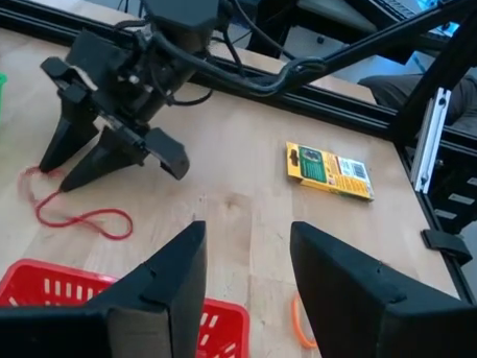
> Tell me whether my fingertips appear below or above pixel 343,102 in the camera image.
below
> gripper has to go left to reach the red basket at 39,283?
yes
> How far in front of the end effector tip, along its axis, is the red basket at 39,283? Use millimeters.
79 mm
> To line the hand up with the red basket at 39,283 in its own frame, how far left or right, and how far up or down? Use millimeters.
124 mm left, 82 mm down
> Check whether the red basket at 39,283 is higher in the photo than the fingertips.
no
